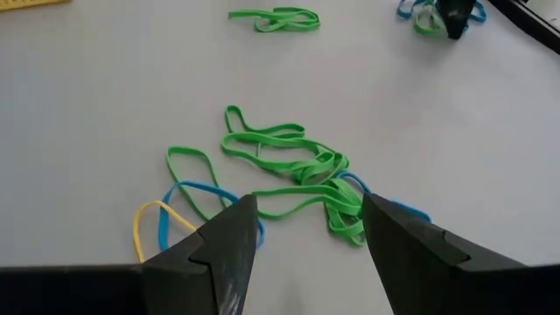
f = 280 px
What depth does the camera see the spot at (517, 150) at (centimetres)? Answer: 25.2
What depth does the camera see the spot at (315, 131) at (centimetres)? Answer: 24.1
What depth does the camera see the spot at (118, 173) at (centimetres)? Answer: 19.9
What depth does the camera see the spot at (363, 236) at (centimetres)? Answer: 18.7
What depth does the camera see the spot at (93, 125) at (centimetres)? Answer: 22.2
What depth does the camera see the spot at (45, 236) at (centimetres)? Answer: 17.0
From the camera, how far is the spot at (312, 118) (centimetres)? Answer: 24.9
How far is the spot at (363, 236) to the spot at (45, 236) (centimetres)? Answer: 19.6
